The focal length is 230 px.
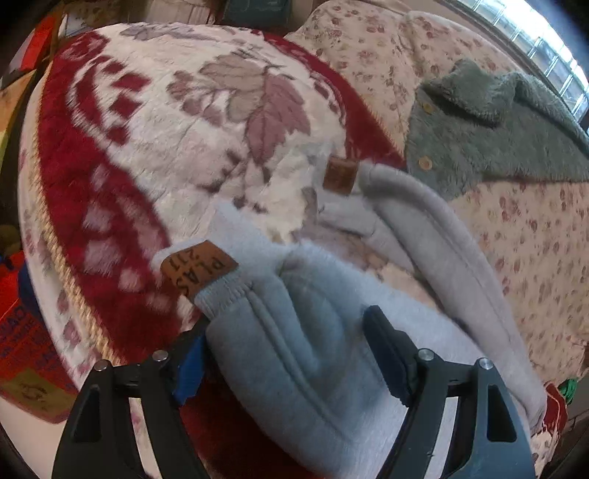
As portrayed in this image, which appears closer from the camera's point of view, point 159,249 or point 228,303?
point 228,303

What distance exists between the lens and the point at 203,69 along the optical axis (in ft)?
0.532

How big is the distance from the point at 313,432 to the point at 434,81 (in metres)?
0.543

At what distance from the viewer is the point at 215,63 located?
0.173 meters

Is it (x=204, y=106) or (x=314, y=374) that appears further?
(x=204, y=106)

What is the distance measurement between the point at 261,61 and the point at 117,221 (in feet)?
0.862

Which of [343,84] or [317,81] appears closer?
[317,81]

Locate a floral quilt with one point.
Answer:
(534, 228)

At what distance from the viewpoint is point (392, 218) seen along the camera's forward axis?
0.249 m

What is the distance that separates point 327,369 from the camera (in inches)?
4.03

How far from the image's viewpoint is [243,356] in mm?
96

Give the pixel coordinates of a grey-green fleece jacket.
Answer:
(490, 136)

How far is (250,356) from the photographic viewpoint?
9.6 centimetres

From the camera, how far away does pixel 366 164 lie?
240mm

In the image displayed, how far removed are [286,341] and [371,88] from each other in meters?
0.488

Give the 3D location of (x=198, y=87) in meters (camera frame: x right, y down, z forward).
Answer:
(-0.087, -0.147, 0.156)

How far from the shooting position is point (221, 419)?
0.353 feet

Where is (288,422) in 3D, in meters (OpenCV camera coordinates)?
(-0.002, 0.085, 0.086)

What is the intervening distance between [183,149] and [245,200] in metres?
0.079
